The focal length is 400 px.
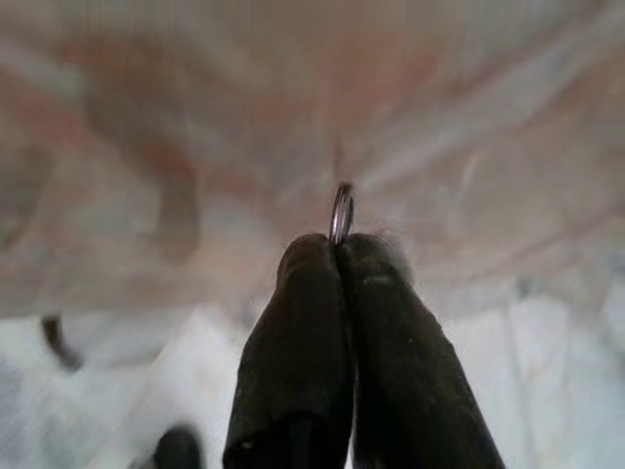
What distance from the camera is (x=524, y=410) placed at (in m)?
0.76

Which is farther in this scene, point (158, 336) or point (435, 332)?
point (158, 336)

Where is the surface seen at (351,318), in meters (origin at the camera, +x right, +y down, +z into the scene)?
(0.007, 0.015, 0.065)

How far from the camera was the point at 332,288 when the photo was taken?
0.07 metres

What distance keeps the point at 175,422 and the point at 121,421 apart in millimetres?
79

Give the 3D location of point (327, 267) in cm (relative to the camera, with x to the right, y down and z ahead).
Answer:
(0.3, 0.7, 7.4)

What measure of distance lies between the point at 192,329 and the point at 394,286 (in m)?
0.63

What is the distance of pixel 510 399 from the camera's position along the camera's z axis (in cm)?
76.2

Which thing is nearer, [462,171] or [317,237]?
[317,237]

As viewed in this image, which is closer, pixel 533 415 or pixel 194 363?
pixel 194 363

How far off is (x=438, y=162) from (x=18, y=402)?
69.3 centimetres

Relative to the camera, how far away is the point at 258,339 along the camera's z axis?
6.3cm

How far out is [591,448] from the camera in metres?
0.78

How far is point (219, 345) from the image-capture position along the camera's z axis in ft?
2.13

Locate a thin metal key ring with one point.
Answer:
[341,212]

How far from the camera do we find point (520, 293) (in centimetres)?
82.1

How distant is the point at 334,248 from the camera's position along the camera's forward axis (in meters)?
0.09
